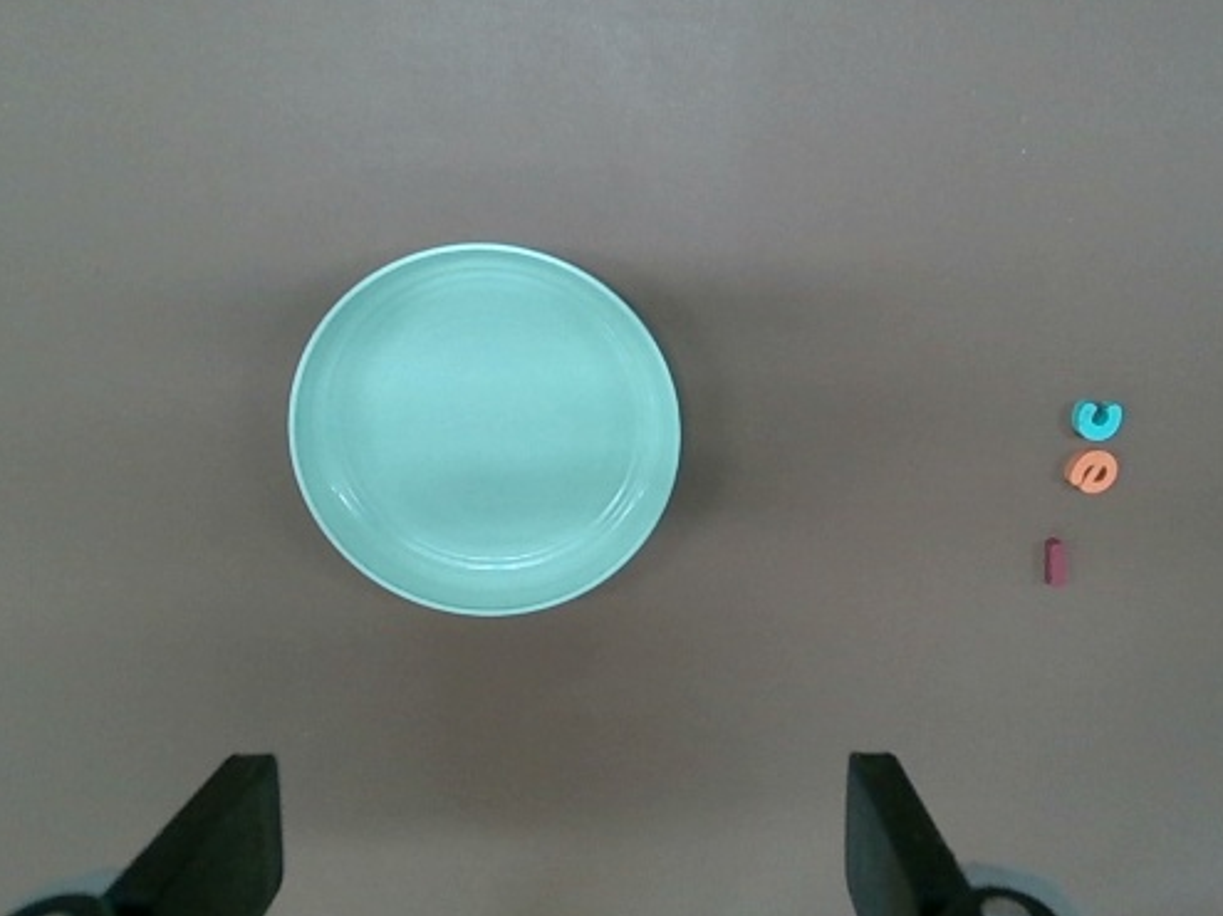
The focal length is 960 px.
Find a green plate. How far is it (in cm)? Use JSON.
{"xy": [484, 407], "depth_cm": 50.4}
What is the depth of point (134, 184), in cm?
47.0
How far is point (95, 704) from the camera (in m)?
0.546
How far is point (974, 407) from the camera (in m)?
0.522
